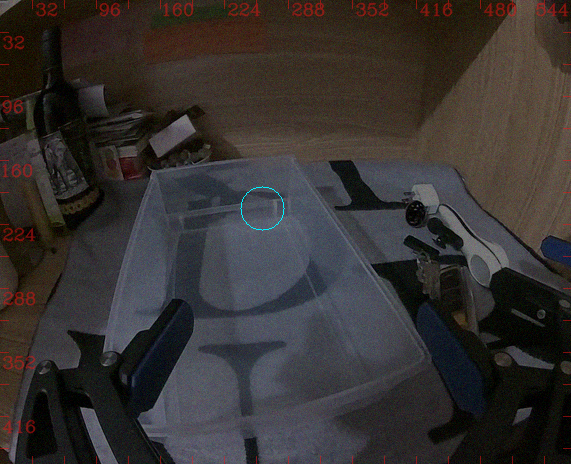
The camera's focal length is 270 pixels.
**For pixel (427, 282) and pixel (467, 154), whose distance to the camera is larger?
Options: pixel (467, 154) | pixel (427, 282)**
pixel (467, 154)

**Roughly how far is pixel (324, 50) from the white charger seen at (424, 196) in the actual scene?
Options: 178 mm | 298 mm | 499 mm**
298 mm

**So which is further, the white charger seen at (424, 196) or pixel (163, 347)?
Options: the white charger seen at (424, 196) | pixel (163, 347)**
the white charger seen at (424, 196)

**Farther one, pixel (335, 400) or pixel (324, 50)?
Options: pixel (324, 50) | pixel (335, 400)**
pixel (324, 50)

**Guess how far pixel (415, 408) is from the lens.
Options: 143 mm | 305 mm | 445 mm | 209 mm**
143 mm

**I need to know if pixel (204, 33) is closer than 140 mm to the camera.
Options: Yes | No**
No

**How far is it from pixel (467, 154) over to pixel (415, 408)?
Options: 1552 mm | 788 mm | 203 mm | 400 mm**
400 mm

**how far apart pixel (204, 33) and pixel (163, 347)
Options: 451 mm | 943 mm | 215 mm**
451 mm

